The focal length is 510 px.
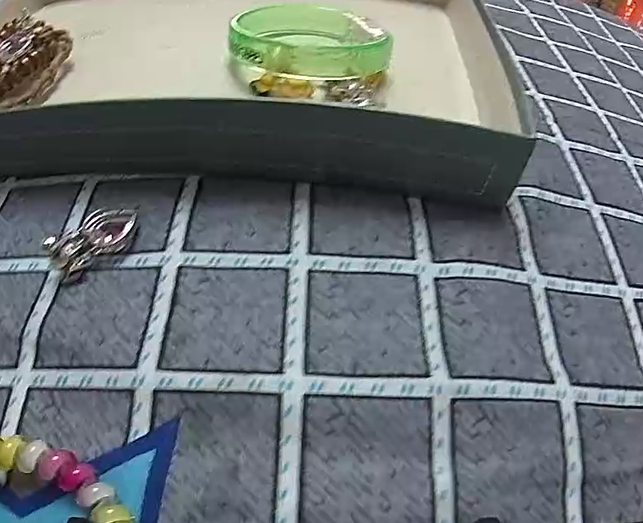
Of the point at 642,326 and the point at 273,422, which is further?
the point at 642,326

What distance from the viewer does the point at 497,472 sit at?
0.397ft

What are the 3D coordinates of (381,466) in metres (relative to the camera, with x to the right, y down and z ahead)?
(0.016, 0.050, 0.120)

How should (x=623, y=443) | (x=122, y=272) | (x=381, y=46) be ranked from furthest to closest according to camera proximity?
1. (x=381, y=46)
2. (x=122, y=272)
3. (x=623, y=443)

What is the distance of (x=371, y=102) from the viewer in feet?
0.671

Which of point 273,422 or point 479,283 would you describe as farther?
point 479,283

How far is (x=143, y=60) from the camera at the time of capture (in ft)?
0.779

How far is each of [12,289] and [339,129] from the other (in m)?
0.118

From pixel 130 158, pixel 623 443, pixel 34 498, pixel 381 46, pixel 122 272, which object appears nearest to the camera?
pixel 34 498

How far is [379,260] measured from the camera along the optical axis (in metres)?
0.162

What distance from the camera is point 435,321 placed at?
0.150 meters

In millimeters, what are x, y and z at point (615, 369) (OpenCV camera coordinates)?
(96, 29, 145)

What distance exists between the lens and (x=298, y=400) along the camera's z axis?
130mm

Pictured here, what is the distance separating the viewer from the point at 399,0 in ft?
1.012

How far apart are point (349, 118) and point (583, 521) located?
136mm

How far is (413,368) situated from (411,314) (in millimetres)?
18

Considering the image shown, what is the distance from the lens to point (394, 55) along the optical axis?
25.3 cm

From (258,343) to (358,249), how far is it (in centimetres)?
4.6

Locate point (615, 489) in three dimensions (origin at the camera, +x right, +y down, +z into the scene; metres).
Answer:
(0.087, 0.059, 0.119)

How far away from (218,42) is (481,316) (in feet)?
0.631

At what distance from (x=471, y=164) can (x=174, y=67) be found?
148mm

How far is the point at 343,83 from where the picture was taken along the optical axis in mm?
207
